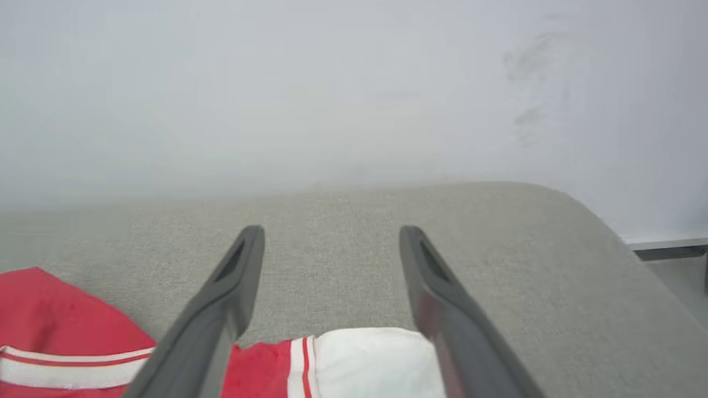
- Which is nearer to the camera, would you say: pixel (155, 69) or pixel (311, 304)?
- pixel (311, 304)
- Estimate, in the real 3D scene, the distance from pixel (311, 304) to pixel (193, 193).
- about 40.5 centimetres
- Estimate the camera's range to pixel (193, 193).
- about 58.9 centimetres
